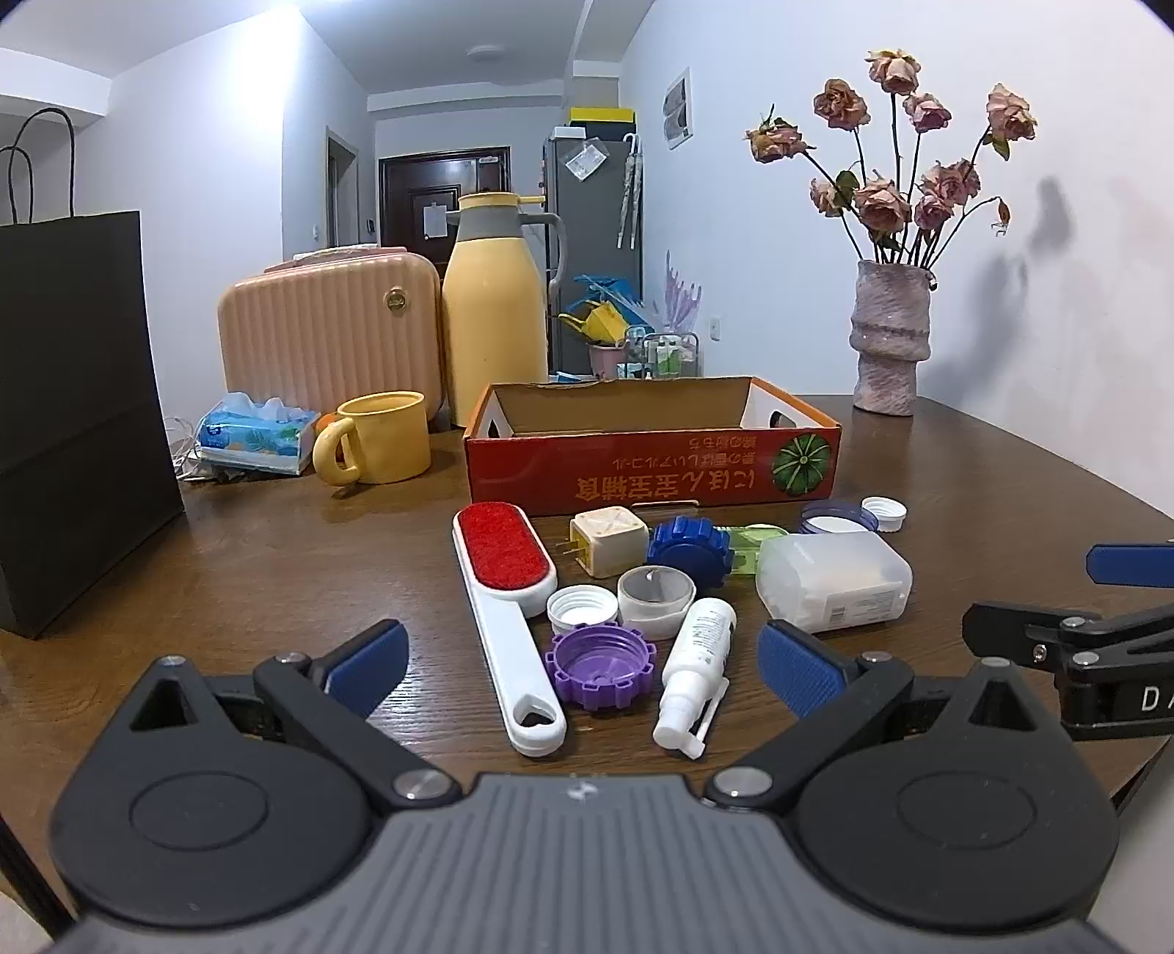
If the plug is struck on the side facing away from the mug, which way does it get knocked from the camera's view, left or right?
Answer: left
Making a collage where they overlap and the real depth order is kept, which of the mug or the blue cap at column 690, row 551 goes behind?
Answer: the mug
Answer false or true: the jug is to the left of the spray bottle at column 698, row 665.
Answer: true
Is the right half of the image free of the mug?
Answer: yes
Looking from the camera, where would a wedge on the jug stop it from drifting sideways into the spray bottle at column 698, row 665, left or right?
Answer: right
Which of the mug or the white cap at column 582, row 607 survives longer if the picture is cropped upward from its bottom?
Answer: the mug
